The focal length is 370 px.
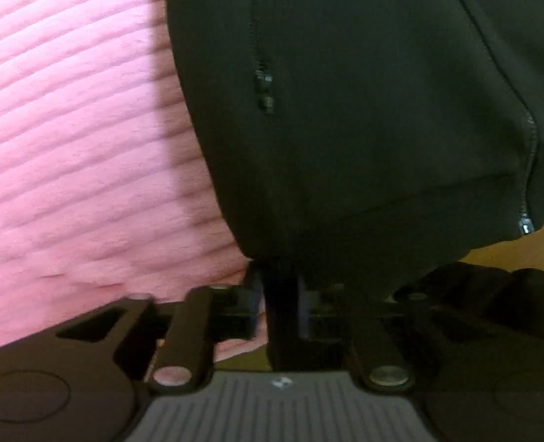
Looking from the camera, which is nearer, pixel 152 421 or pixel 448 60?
pixel 152 421

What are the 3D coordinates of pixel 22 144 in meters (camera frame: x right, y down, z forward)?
(-0.132, -0.037, 0.159)

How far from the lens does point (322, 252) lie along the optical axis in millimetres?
180

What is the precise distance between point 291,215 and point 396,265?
6.3cm

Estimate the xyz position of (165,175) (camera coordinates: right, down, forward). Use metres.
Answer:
(-0.053, -0.022, 0.176)

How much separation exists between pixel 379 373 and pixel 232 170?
0.408ft

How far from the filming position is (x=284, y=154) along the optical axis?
0.568 feet

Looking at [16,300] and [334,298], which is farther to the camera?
[16,300]

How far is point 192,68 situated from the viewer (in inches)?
6.51

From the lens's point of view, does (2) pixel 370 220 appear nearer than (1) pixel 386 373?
No

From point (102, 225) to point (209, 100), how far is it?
0.081 metres

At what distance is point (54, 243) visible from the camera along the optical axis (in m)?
0.167

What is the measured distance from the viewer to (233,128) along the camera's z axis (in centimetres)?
16.8

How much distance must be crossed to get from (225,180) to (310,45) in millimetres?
80

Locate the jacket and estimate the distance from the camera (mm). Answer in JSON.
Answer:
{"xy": [387, 64], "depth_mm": 176}

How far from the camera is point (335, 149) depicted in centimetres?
17.8

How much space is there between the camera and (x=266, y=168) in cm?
17.1

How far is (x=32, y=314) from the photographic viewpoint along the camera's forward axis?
16.6 cm
